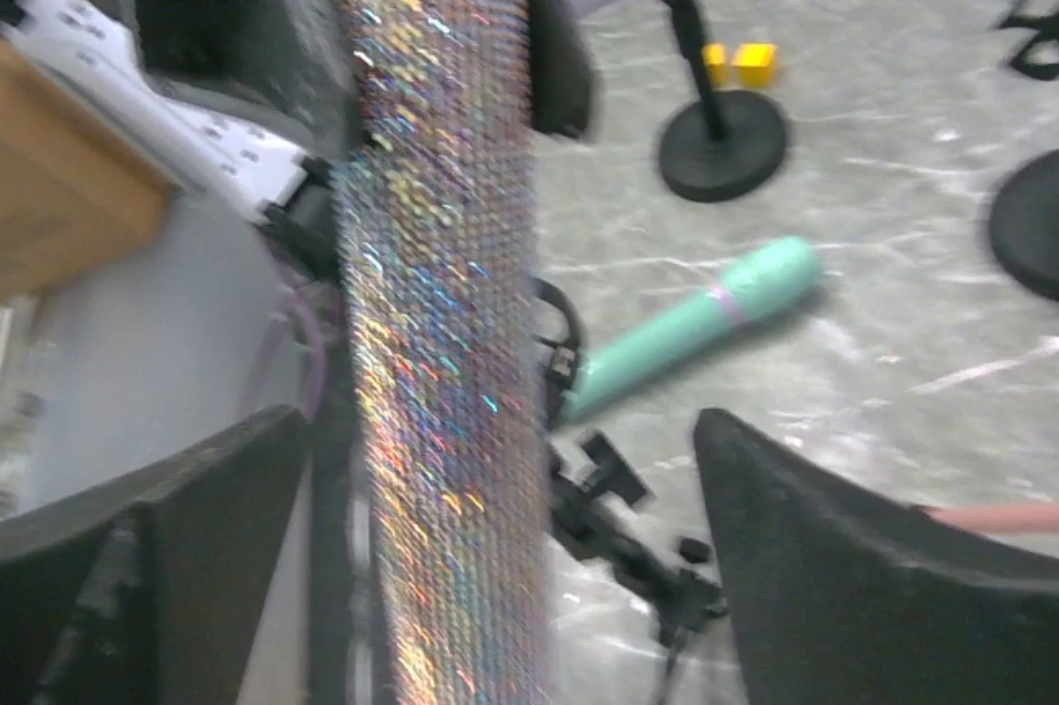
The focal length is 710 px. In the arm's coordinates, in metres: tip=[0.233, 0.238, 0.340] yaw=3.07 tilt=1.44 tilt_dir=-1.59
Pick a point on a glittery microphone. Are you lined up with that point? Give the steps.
Glittery microphone: pixel (435, 194)
Going straight down, the gripper lands at: (495, 422)
Gap right in the image ≈ 0.012 m (as if seen from straight overhead; perspective puts the point's pixel left of the landing spot)
Gap up in the image ≈ 0.020 m
Image right, in the arm's axes = (cos(yaw), sin(yaw)) = (cos(3.07), sin(3.07)) = (-0.997, 0.072)
Image up, in the arm's axes = (-sin(yaw), cos(yaw)) = (-0.072, -0.997)
Move = gap right * image right + gap up * image up = 0.012 * (-0.997, 0.072) + 0.020 * (-0.072, -0.997) = (-0.013, -0.019) m
Target = tip + move = (0.233, 0.238) + (-0.013, -0.019) = (0.220, 0.219) m
Length of the move = sqrt((-0.013)^2 + (-0.019)^2) = 0.023 m
Lined up (within 0.02 m)? 0.023 >= 0.02, so no
